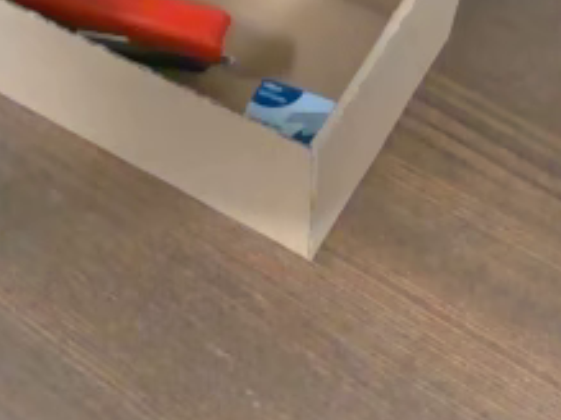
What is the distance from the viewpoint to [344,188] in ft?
1.17

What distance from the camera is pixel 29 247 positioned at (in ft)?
1.21

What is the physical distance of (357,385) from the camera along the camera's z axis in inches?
13.48

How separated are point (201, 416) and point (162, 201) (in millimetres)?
99

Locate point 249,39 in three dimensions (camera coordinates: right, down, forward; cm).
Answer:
(-1.6, -8.4, 41.1)

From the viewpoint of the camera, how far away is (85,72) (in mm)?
321

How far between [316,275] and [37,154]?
144 millimetres

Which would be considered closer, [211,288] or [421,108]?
[211,288]

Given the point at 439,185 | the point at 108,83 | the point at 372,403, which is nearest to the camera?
the point at 108,83

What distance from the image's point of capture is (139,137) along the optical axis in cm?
34.8

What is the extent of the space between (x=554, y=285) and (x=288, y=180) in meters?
0.13

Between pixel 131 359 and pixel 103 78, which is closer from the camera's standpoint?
pixel 103 78

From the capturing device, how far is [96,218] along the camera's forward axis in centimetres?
37.4

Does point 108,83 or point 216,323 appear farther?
point 216,323

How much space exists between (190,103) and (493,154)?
0.515 feet

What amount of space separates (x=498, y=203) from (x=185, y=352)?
0.494 feet

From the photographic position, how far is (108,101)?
1.086 feet

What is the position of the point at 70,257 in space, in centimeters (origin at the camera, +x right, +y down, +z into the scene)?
(-9.5, 2.1, 36.7)

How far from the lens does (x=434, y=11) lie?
340 millimetres

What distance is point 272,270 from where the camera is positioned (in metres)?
0.36

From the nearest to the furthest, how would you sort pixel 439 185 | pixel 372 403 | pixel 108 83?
1. pixel 108 83
2. pixel 372 403
3. pixel 439 185

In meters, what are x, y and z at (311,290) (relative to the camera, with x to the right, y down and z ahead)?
(0.012, 0.034, 0.359)

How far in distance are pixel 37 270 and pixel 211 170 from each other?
9.5 centimetres
